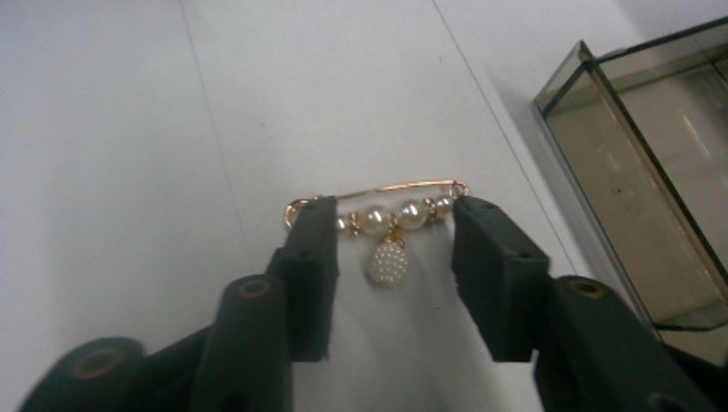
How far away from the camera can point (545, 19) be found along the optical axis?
0.462 ft

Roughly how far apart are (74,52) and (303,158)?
3.73 inches

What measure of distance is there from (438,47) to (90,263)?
13.6 centimetres

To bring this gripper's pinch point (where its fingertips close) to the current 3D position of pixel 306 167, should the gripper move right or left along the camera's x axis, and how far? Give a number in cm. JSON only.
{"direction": "left", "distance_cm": 2.7}

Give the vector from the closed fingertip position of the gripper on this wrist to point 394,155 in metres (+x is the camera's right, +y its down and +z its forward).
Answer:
(0.001, -0.023, 0.012)

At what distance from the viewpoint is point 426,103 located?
0.130 metres

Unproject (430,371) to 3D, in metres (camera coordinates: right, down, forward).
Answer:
(0.019, 0.047, 0.105)

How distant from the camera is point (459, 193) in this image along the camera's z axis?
0.120 metres

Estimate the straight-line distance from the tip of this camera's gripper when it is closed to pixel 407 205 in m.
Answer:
0.008

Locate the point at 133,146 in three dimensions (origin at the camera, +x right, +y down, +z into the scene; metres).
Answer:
(-0.077, -0.020, 0.124)

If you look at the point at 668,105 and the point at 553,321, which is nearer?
the point at 553,321

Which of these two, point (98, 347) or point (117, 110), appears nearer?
point (98, 347)

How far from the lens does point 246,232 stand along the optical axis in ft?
0.381

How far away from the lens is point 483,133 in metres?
0.127

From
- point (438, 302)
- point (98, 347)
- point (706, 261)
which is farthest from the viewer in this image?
point (438, 302)

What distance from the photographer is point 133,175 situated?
0.121 m

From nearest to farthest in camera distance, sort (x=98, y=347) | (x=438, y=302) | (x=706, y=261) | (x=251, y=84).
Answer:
(x=98, y=347) → (x=706, y=261) → (x=438, y=302) → (x=251, y=84)

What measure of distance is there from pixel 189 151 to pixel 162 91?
26mm

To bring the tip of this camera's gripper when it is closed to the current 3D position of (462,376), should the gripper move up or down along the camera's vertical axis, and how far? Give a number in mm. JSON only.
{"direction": "down", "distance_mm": 42}

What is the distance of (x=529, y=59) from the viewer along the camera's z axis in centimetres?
13.6

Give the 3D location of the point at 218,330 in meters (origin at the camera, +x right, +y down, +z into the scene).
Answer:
(-0.021, 0.019, 0.055)

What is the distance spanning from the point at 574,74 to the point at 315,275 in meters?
0.094

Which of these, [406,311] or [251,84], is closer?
[406,311]

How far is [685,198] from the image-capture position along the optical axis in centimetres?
12.1

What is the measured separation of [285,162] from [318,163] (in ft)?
0.035

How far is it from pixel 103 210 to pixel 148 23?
7.3 centimetres

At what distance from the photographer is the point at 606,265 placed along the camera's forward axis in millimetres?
114
